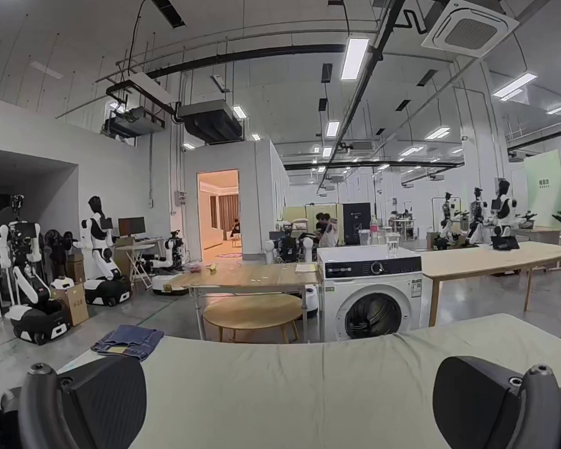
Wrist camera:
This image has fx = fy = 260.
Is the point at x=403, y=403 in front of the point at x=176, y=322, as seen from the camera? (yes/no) Yes
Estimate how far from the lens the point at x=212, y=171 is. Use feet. About 21.4 ft
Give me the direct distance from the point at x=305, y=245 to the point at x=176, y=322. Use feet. About 5.6 ft
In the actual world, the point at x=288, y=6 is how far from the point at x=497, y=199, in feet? About 17.0 ft
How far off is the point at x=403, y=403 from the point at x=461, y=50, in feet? About 13.2 ft
